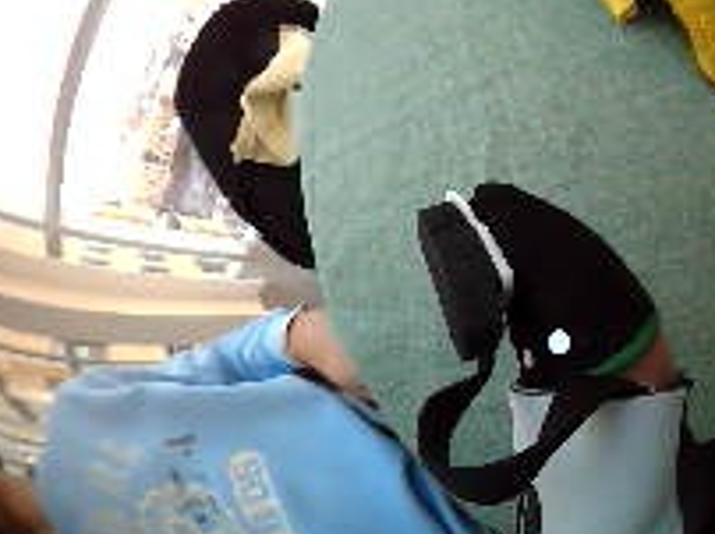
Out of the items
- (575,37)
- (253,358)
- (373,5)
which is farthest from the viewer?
(253,358)

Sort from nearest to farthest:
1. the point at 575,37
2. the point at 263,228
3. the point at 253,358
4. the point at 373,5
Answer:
the point at 575,37, the point at 373,5, the point at 253,358, the point at 263,228

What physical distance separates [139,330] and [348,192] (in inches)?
51.51

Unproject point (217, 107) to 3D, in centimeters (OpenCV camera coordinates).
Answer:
(-31.1, -32.8, 48.5)

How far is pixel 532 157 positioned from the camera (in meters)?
0.125

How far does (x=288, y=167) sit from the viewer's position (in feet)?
1.760

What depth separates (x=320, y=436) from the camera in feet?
0.761

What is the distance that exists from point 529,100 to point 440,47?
87 mm

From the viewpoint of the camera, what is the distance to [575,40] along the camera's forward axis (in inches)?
3.70

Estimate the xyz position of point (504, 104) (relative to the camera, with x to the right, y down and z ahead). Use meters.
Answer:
(0.090, -0.094, 0.132)

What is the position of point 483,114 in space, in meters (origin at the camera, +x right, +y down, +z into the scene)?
(0.080, -0.091, 0.142)

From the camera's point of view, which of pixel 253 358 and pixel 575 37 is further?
pixel 253 358

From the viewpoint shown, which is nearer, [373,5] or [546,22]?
[546,22]

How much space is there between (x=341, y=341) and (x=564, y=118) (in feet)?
0.700

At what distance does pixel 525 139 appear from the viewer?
4.99 inches

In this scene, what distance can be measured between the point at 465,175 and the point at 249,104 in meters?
0.451

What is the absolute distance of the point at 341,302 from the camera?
22.0cm

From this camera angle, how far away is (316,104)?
0.254 meters

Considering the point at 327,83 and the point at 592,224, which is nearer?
the point at 592,224

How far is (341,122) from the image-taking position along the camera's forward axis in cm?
22.6

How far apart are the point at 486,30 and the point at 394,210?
14.9 centimetres

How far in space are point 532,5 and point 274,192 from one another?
0.532m

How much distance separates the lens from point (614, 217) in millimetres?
100
